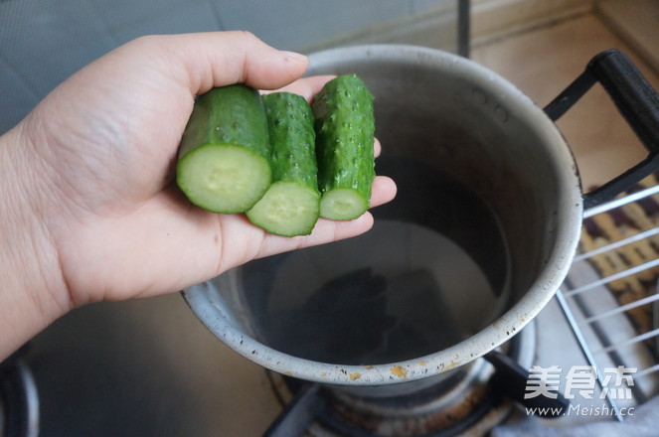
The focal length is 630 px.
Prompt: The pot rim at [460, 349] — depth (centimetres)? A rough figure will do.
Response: The pot rim at [460, 349] sits about 29cm away.

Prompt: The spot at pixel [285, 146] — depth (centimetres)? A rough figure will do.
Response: The spot at pixel [285, 146] sits about 34cm away.

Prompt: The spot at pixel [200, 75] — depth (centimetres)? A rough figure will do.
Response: The spot at pixel [200, 75] sits about 34cm away.

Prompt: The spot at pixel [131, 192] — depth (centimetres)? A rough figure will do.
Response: The spot at pixel [131, 192] sits about 32cm away.

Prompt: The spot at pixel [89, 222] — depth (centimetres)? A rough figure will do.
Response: The spot at pixel [89, 222] sits about 32cm away.

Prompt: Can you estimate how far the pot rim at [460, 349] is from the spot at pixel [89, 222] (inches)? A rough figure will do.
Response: My estimate is 8in.

